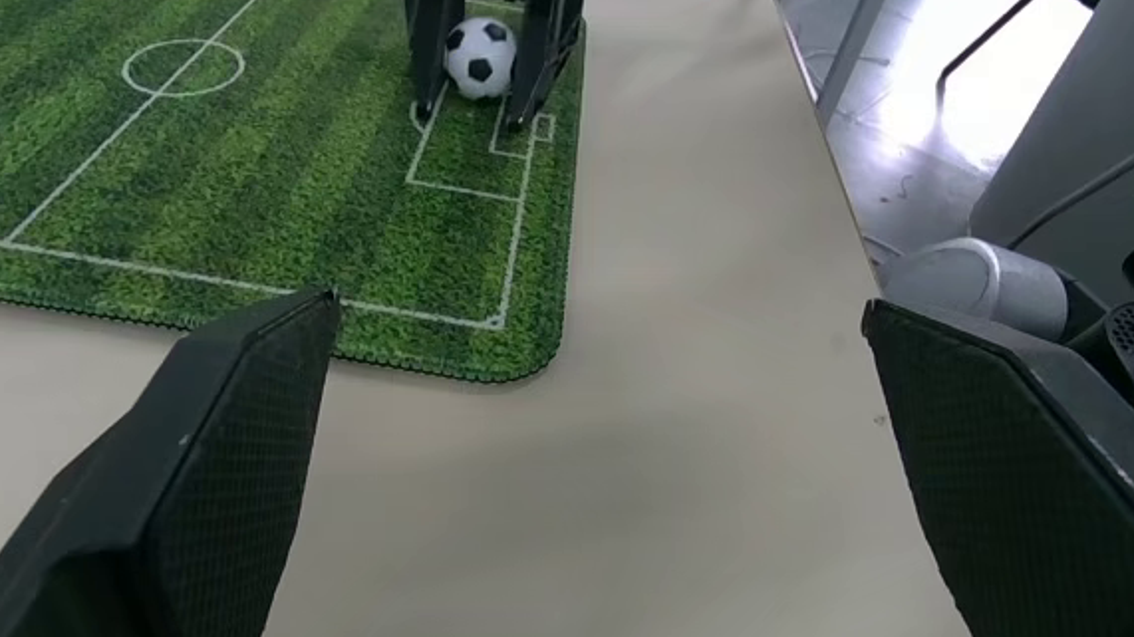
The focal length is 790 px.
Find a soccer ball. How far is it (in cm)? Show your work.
Location: (479, 44)
Edges: (480, 18), (480, 98)
Apparent size = 98 - 18 = 80 px
Physical size ~ 2.3 cm
Distance = focal length * physical size / apparent size = 790 * 2.3 / 80 = 22.7 cm
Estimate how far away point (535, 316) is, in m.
0.166
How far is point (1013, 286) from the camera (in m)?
0.408
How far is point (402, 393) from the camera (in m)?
0.148
